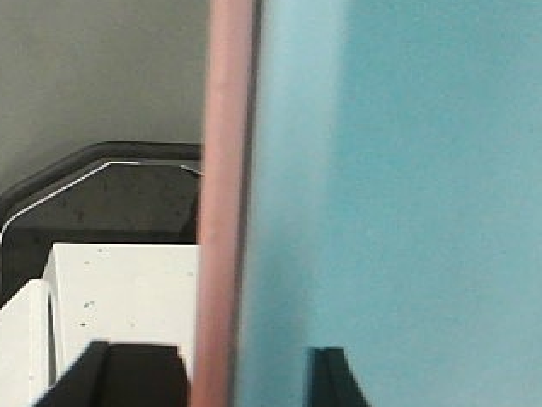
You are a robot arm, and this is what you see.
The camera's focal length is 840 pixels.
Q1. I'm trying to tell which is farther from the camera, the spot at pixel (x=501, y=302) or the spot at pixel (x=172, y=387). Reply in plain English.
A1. Of the two, the spot at pixel (x=501, y=302) and the spot at pixel (x=172, y=387), the farther is the spot at pixel (x=501, y=302).

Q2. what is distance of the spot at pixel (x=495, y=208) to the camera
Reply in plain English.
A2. From the lens, the spot at pixel (x=495, y=208) is about 0.163 m away.

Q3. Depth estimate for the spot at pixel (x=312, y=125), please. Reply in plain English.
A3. The camera sees the spot at pixel (x=312, y=125) at a depth of 0.093 m.

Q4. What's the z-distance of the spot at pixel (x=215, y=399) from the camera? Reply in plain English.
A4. The spot at pixel (x=215, y=399) lies at roughly 0.093 m from the camera.

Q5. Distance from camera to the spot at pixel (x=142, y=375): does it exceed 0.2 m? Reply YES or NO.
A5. NO

